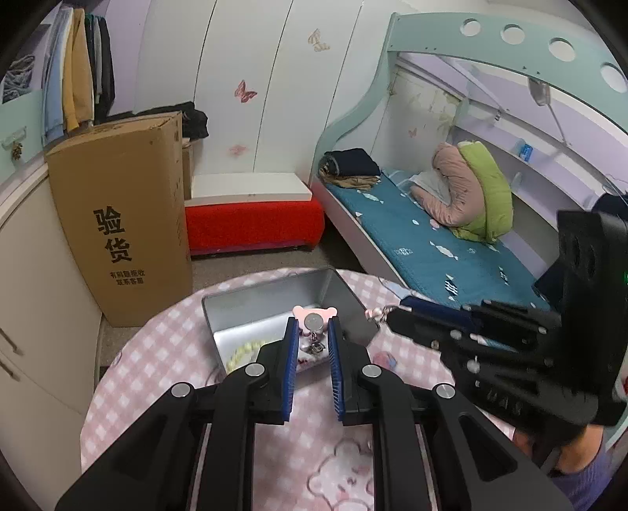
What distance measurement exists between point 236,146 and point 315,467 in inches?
57.66

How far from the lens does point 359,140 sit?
4.871 ft

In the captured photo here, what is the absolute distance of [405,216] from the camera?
4.193 ft

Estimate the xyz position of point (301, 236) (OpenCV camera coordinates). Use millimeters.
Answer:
(-81, -159, 1420)

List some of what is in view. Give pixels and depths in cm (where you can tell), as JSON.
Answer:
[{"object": "open silver tin", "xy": [274, 291], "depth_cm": 24.8}, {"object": "pink bear charm", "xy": [300, 312]}, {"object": "round counter", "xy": [156, 353], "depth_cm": 20.9}, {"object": "tall cardboard box", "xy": [121, 219], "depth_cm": 57.9}]

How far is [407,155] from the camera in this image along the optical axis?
168.9 cm

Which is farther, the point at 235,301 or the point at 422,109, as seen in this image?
the point at 422,109

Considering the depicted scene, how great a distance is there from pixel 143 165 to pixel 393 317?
27.92 inches

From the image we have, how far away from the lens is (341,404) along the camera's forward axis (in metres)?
0.071

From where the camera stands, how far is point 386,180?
1660 millimetres

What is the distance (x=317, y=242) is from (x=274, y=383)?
4.735 feet

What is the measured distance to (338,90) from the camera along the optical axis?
120.3 centimetres

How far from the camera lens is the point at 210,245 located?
1.205 metres

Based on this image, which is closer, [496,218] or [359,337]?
[359,337]

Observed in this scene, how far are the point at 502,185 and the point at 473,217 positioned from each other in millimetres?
338

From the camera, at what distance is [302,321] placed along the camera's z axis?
13.3 centimetres

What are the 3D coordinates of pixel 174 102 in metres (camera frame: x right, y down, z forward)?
(-0.747, -0.853, 0.909)
